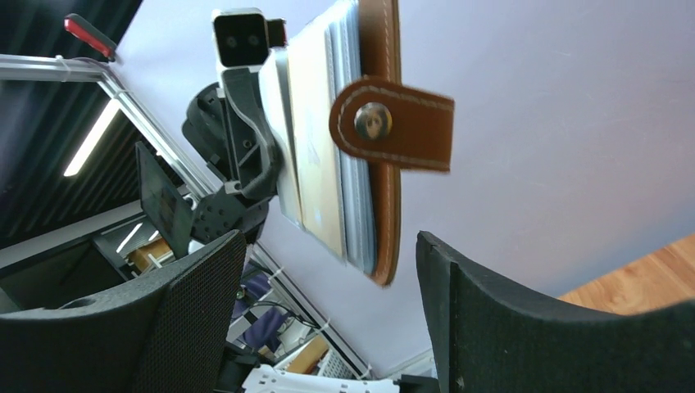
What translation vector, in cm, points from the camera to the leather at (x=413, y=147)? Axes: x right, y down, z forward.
(1.9, -1.3, 9.5)
